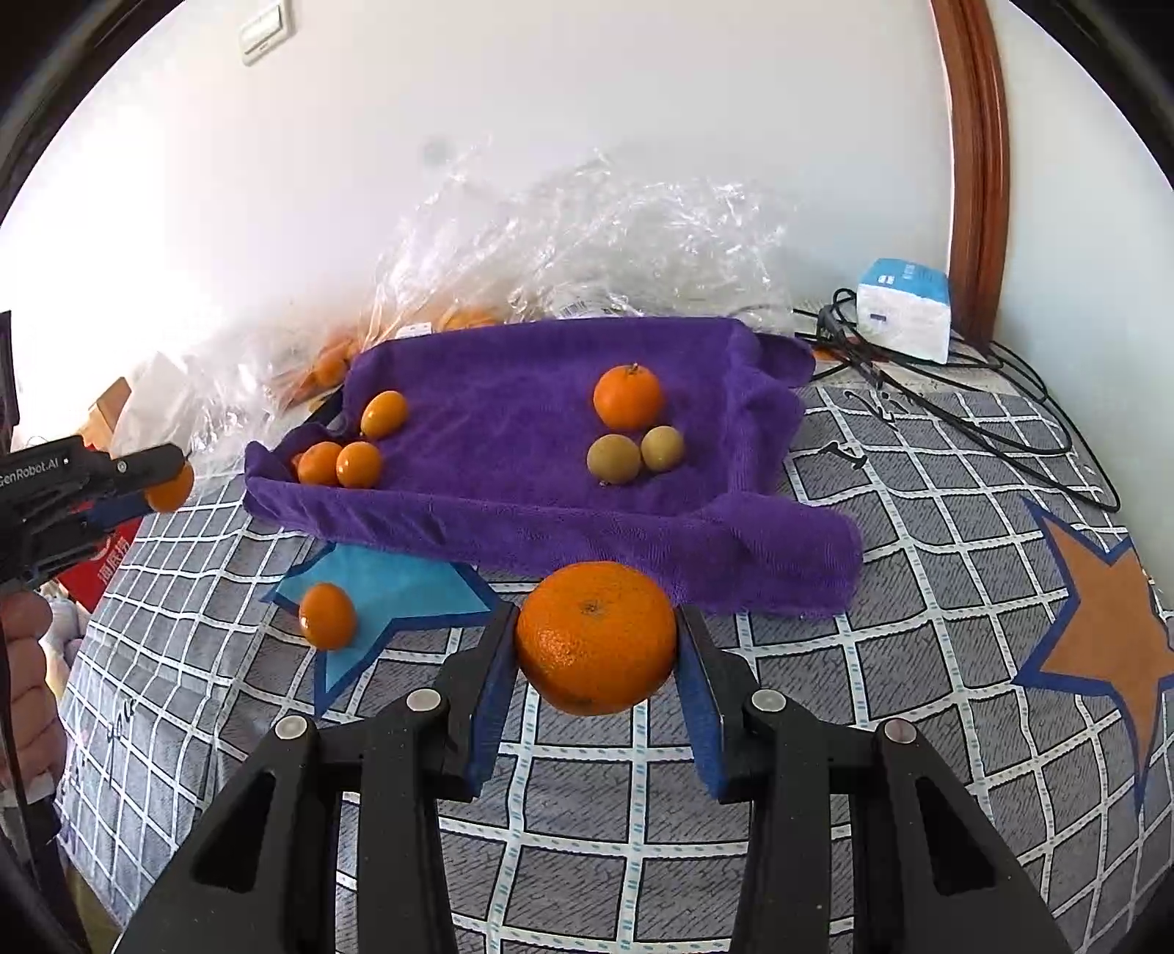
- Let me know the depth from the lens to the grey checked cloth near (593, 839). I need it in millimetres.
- about 123 millimetres
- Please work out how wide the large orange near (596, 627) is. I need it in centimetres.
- about 3.9 centimetres
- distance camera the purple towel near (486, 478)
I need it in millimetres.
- about 264 millimetres
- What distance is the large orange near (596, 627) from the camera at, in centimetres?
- about 10.1 centimetres
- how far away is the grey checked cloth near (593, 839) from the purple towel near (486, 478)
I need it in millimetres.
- about 201 millimetres
